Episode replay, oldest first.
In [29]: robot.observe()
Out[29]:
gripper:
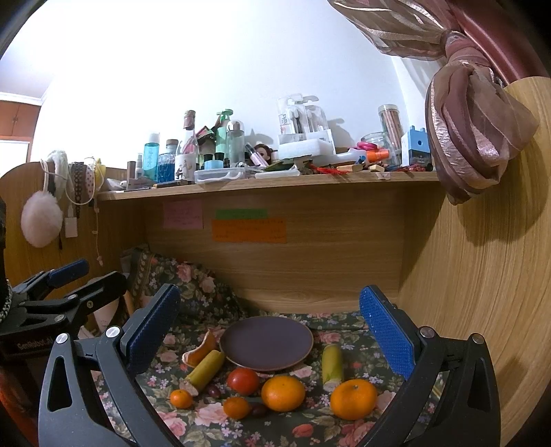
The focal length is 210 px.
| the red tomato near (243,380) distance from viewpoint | 25.7 centimeters |
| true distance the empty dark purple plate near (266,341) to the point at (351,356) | 18.1 centimeters |
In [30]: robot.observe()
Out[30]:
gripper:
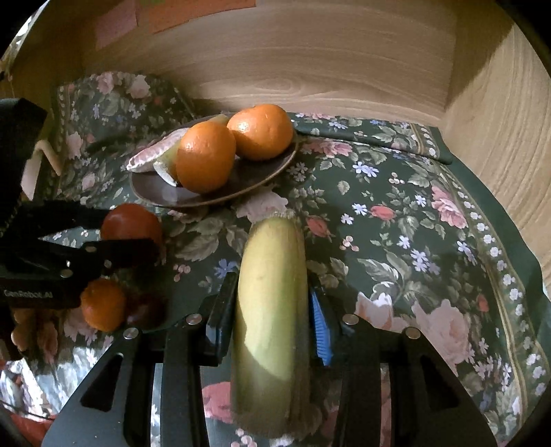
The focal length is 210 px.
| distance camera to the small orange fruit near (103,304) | 9.4 centimeters |
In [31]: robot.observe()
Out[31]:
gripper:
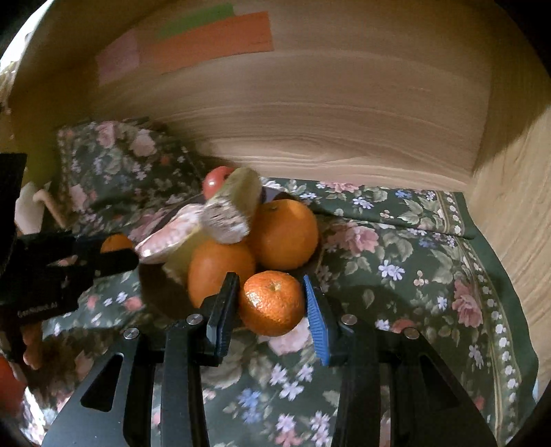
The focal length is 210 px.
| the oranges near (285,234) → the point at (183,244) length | 9.7 centimeters |
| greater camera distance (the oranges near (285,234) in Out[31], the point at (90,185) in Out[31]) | the point at (90,185) in Out[31] |
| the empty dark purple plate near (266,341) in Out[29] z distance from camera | 41.1 centimeters |
